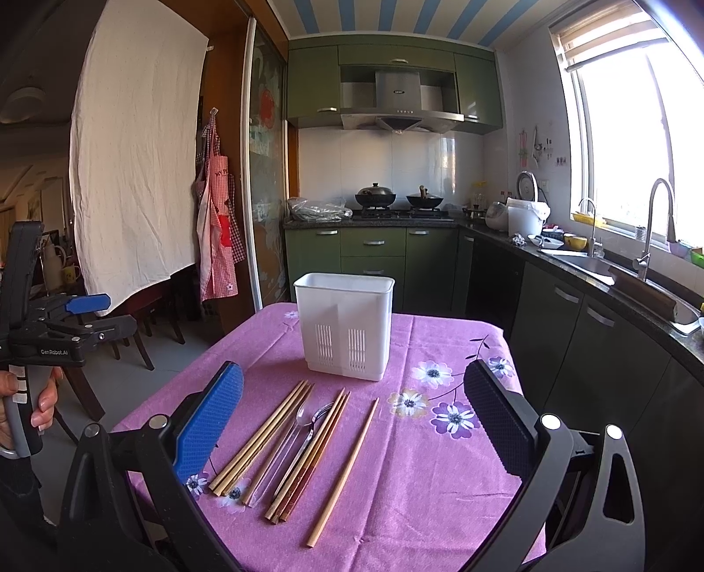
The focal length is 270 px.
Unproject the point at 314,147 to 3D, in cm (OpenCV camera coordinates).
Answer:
(-31.1, -127.2, 216.9)

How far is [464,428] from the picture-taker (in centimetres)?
30.9

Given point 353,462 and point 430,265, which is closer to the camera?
point 353,462

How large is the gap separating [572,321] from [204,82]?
6.899ft

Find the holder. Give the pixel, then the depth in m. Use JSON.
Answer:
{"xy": [344, 324], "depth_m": 0.394}

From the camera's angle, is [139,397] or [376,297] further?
[139,397]

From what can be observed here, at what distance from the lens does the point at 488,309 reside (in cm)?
140.2

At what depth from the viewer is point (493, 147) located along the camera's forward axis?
6.177ft

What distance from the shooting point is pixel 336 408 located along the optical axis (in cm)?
36.5

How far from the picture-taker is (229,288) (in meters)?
1.357

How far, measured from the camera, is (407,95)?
1.707 meters

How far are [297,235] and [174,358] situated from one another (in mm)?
1281

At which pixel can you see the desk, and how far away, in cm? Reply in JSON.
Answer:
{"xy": [418, 484], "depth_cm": 23.9}

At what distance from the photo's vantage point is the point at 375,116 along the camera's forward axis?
1.724m

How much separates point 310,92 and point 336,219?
1.056m

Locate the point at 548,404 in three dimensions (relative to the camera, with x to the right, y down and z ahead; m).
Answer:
(0.762, 0.438, 0.764)

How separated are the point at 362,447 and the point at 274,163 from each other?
185.6 centimetres

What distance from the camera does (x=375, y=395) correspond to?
0.390 metres

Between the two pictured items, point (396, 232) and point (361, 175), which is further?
point (361, 175)
